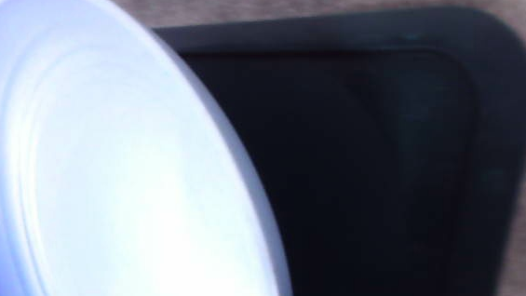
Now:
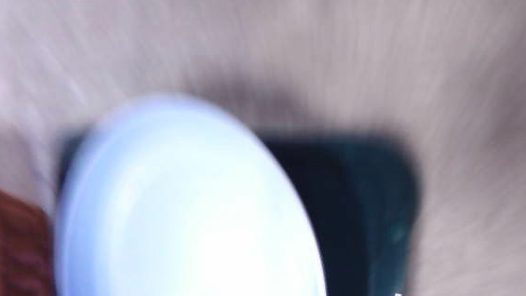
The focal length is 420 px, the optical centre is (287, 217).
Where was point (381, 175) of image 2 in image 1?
[464, 84]
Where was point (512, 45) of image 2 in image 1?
out of view
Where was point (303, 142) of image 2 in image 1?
[325, 34]
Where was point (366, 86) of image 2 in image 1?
out of view
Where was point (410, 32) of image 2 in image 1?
out of view
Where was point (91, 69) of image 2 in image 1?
out of view
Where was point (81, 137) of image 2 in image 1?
hidden
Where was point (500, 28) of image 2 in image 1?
out of view
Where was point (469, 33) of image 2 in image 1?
out of view
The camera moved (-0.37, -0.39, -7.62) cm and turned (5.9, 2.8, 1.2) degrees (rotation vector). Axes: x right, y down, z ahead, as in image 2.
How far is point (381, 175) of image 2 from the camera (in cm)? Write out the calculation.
In image 1: (464, 84)
Lens distortion: small
Corrected for the turn = (464, 84) rotated by (-5.9, -2.8, -1.2) degrees = (434, 129)
Shift in x = 434 - 381 = 53 px
Pixels from centre = 434 - 287 = 147 px
Depth = (focal length * move right - pixels from centre * move ahead) / shift = (420 * (-0.37) - 147 * (-7.62)) / 53 = (-155.4 - (-1120.14)) / 53 = 964.74 / 53 = 18.2 cm
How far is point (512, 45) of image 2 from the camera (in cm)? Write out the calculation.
In image 1: out of view, so can't triangulate
Depth by eye: about 15.5 cm
